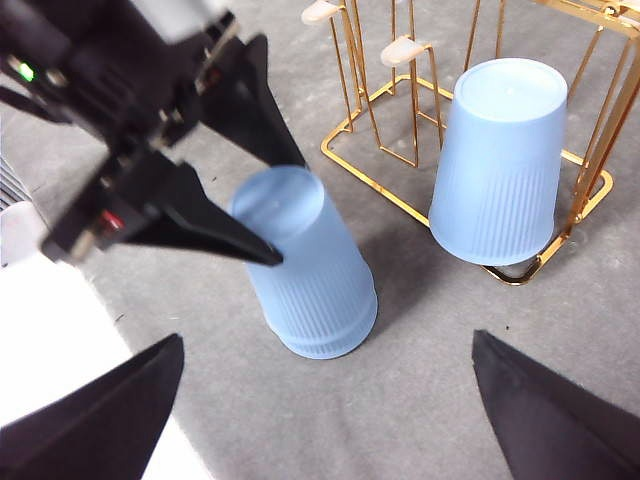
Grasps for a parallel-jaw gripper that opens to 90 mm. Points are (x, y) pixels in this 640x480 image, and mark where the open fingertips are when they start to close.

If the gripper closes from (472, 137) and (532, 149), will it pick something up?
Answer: No

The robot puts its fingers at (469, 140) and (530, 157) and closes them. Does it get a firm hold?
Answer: No

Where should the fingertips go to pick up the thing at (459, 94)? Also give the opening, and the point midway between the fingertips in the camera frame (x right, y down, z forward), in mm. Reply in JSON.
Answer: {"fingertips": [[424, 145], [584, 160]], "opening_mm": 85, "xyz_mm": [97, -48, 255]}

